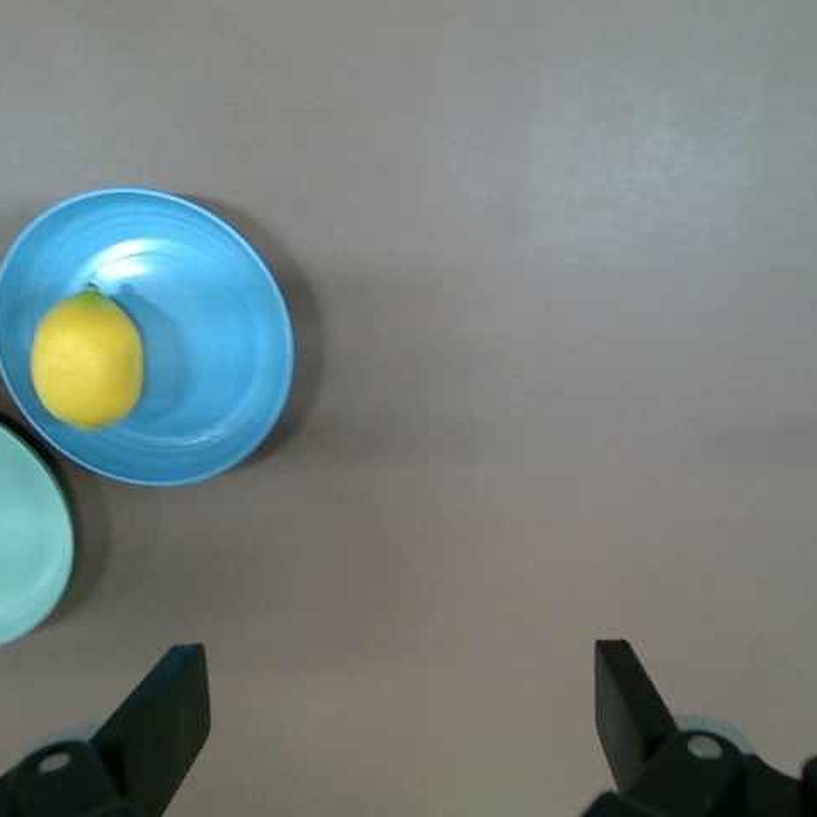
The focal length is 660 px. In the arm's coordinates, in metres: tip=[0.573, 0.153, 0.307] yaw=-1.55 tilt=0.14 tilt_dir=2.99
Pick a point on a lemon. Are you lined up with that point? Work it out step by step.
Lemon: pixel (89, 348)
Spot straight below the gripper: (436, 386)
Gap right in the picture ≈ -0.207 m
Gap up in the picture ≈ 0.039 m
Picture right, in the arm's axes = (cos(yaw), sin(yaw)) = (cos(-1.55), sin(-1.55)) = (0.021, -1.000)
Picture up, in the arm's axes = (-sin(yaw), cos(yaw)) = (1.000, 0.021)
Move = gap right × picture right + gap up × picture up = -0.207 × (0.021, -1.000) + 0.039 × (1.000, 0.021) = (0.035, 0.208) m
Goal = tip + move = (0.573, 0.153) + (0.035, 0.208) = (0.608, 0.361) m
Distance to move = √(0.035² + 0.208²) = 0.211 m
Lined up (within 0.02 m)? 0.211 ≥ 0.02, so no
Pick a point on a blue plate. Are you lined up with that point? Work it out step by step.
Blue plate: pixel (194, 288)
Spot straight below the gripper: (436, 386)
Gap right in the picture ≈ -0.159 m
Gap up in the picture ≈ 0.070 m
Picture right, in the arm's axes = (cos(yaw), sin(yaw)) = (cos(-1.55), sin(-1.55)) = (0.021, -1.000)
Picture up, in the arm's axes = (-sin(yaw), cos(yaw)) = (1.000, 0.021)
Move = gap right × picture right + gap up × picture up = -0.159 × (0.021, -1.000) + 0.070 × (1.000, 0.021) = (0.067, 0.160) m
Goal = tip + move = (0.573, 0.153) + (0.067, 0.160) = (0.640, 0.313) m
Distance to move = √(0.067² + 0.160²) = 0.173 m
Lined up (within 0.02 m)? 0.173 ≥ 0.02, so no
